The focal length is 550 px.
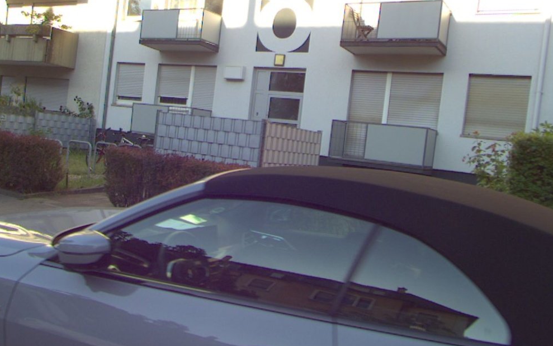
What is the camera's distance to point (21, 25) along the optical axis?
18.1m

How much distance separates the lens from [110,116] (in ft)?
60.4

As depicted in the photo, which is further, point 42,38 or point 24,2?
point 24,2

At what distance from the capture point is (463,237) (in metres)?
1.80

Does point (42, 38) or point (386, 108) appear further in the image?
point (42, 38)

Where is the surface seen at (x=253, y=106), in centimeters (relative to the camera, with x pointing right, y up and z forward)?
(-72, 187, 1601)

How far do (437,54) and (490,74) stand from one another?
4.12 ft

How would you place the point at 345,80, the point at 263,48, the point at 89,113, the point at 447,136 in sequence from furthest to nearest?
the point at 89,113
the point at 263,48
the point at 345,80
the point at 447,136

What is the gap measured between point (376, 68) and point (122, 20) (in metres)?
9.10

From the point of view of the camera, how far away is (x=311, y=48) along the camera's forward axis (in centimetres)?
1508

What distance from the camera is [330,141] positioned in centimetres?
1477

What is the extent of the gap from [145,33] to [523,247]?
1611 cm

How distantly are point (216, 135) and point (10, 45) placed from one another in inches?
527

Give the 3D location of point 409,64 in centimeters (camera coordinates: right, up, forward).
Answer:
(324, 259, 1391)

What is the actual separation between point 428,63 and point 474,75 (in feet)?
3.52

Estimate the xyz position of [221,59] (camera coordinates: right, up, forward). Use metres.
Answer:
(-1.69, 3.28, 16.38)

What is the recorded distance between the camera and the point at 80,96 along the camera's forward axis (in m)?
19.0

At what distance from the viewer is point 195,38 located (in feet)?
55.5

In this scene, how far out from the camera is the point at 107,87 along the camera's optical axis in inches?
723

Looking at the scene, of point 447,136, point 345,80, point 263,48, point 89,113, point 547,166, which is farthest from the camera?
point 89,113

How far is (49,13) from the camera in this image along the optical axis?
17.6 meters

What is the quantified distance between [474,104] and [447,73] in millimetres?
938

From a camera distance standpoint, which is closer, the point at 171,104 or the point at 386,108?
the point at 386,108
